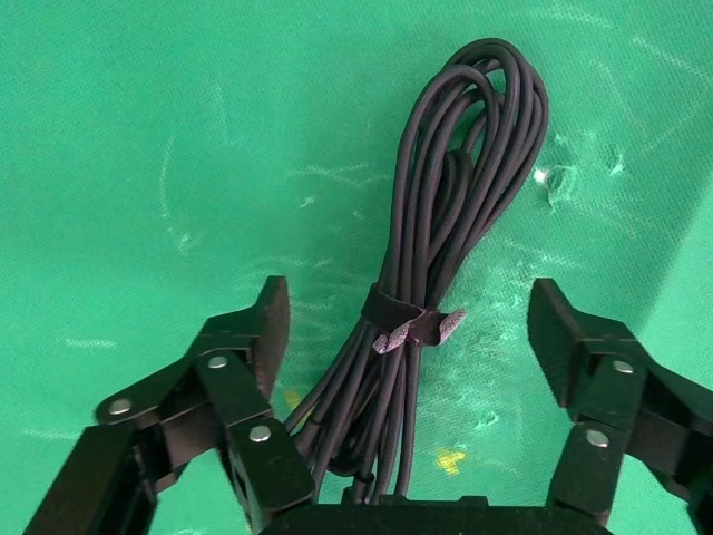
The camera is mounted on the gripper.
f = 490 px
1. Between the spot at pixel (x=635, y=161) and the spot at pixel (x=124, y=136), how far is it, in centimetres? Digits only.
17.9
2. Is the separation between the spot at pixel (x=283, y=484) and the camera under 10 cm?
yes
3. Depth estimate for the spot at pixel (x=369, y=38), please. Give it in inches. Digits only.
6.4
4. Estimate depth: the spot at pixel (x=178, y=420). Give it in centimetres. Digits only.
10.6
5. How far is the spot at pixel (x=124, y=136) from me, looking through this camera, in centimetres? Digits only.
17.4
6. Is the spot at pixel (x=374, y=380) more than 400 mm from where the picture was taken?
no
